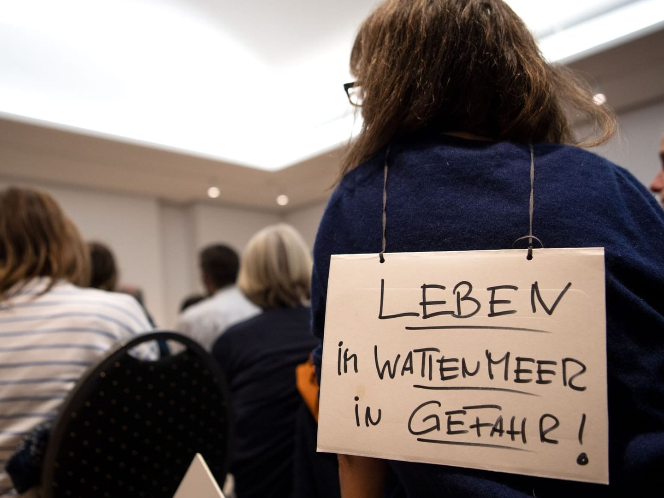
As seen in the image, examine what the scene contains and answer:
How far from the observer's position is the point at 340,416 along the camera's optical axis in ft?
1.37

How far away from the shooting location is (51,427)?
2.31 feet

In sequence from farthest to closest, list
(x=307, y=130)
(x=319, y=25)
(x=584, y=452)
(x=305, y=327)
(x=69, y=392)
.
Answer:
(x=307, y=130), (x=319, y=25), (x=305, y=327), (x=69, y=392), (x=584, y=452)

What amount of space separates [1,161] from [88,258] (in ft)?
9.78

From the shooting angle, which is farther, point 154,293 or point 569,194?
point 154,293

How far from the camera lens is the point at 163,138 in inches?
133

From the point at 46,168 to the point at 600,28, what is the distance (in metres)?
3.93

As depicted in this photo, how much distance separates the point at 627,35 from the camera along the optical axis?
2.25m

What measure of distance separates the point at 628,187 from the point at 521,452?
27 centimetres

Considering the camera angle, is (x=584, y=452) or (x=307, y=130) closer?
(x=584, y=452)

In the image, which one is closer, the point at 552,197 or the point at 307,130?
the point at 552,197

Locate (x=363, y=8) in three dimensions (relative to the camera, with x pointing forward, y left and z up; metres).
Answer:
(2.60, -0.18, 1.39)

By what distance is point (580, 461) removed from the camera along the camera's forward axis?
35 cm

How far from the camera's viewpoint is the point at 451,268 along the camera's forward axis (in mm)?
398

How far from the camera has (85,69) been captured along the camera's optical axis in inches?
111

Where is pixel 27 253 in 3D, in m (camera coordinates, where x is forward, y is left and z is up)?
(1.03, 0.71, -0.01)

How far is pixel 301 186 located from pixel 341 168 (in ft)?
13.6

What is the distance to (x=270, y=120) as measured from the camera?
3700 mm

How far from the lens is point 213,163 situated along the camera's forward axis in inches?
144

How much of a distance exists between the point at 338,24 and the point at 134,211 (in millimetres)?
2961

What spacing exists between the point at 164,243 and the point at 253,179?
148 cm

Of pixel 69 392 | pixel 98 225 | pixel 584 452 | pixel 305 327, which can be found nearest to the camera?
pixel 584 452

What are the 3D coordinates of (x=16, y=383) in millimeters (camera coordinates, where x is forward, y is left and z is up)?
(854, 613, -262)
